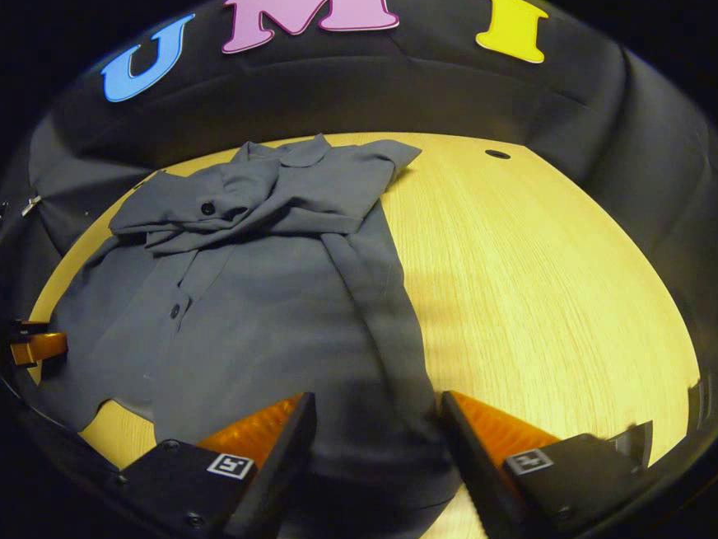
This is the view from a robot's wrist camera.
Looking at this photo, what's the depth of the spot at (546, 425) in metres? Answer: Maybe 0.107 m.
Of the two, the spot at (228, 448) and the spot at (295, 140), which is closest to the camera? Answer: The spot at (228, 448) is closest.
Out of the spot at (375, 311) and the spot at (324, 192), which is closer in? Answer: The spot at (375, 311) is closer.
